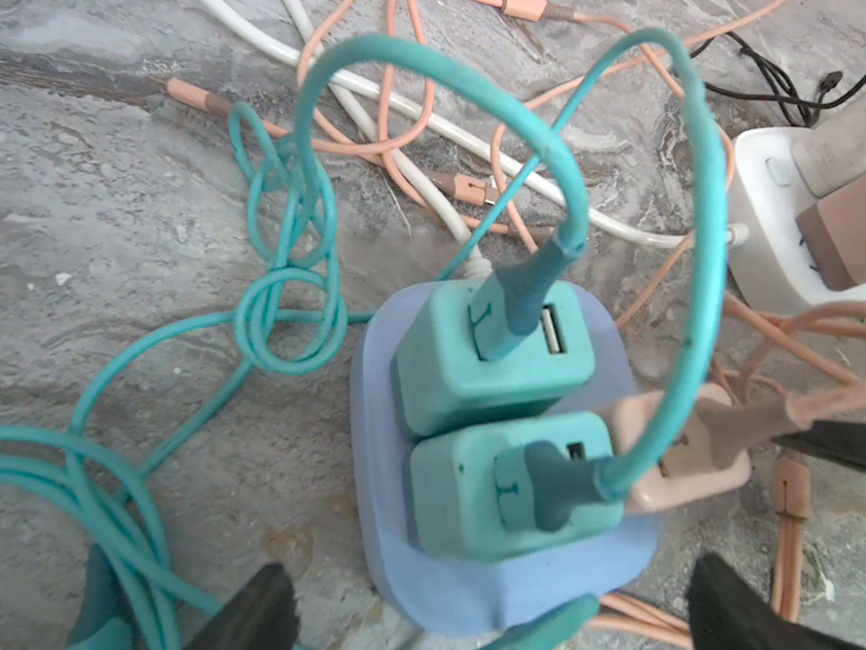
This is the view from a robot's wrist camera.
Prompt: Taking the white socket at column 761, row 271 as the fixed target, in which direction, right or left, must the blue socket at column 461, row 593 travel within the frame?
Response: right

Prompt: Which way, closer to the camera or farther from it, must the blue socket at column 461, row 593 be carried to arrive at the white socket at column 761, row 271?
Response: farther

